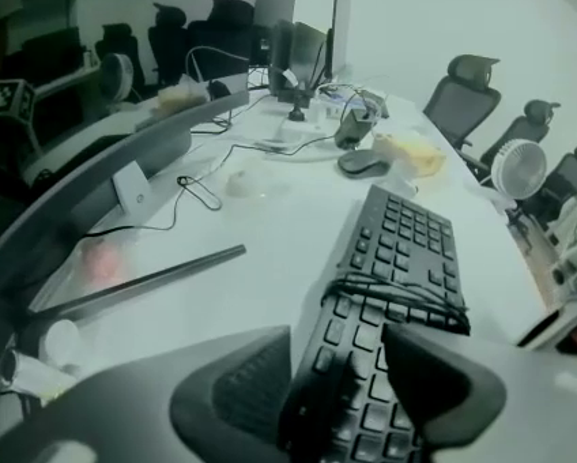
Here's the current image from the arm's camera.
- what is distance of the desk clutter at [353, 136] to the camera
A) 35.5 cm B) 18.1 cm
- A
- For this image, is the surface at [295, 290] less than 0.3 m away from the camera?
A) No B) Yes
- B
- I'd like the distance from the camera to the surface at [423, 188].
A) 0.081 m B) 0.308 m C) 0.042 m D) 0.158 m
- B
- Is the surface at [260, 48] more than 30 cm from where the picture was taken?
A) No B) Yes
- B
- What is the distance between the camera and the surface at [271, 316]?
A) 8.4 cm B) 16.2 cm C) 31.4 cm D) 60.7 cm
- B
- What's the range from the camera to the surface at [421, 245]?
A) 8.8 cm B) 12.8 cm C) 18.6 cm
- C
